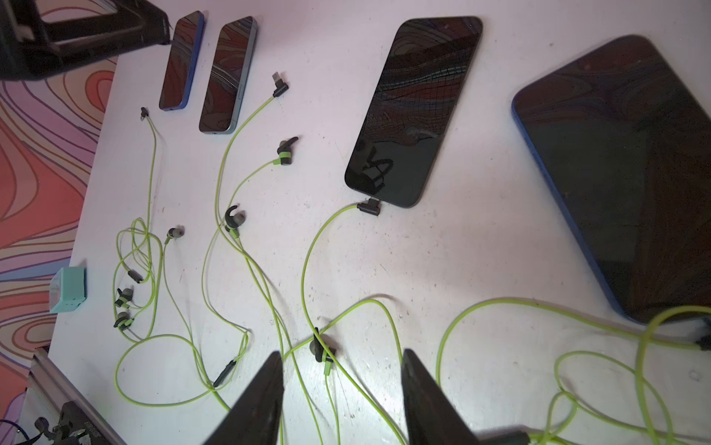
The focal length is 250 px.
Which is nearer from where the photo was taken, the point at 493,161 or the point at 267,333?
the point at 493,161

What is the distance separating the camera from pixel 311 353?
0.217 metres

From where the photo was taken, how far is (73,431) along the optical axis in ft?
1.224

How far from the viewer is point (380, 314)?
0.204m

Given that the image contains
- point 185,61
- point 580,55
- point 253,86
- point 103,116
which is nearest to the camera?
point 580,55

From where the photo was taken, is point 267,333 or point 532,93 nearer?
point 532,93

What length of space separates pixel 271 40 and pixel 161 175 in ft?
0.839

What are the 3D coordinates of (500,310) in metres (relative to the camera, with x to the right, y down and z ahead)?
(0.106, 0.056, 0.168)

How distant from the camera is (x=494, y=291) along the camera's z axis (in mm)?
171

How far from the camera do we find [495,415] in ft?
0.526

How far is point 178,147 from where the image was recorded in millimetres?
385

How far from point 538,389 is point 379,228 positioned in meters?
0.143

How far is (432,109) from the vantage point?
0.204 metres

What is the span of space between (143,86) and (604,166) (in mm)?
662

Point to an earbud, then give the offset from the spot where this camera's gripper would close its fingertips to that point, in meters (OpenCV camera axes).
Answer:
(321, 349), offset (-0.019, 0.051, 0.119)

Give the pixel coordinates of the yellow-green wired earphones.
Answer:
(284, 151)

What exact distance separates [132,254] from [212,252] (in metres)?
0.193

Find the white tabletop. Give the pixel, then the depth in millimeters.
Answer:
(481, 251), 178 millimeters

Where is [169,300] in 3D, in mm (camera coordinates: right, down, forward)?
(-235, 98, 335)

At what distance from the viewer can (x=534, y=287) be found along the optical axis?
161 mm
